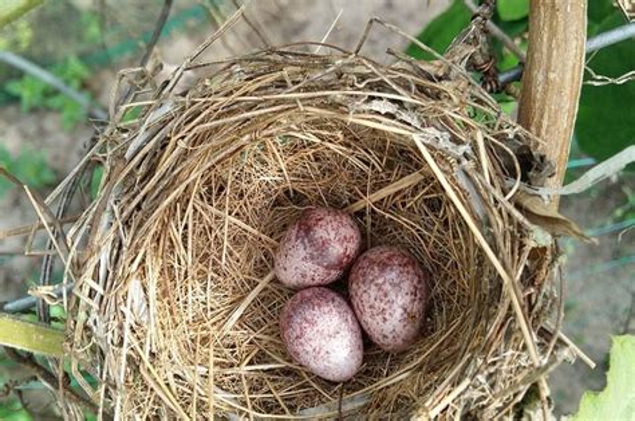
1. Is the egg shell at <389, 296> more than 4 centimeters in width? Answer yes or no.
no
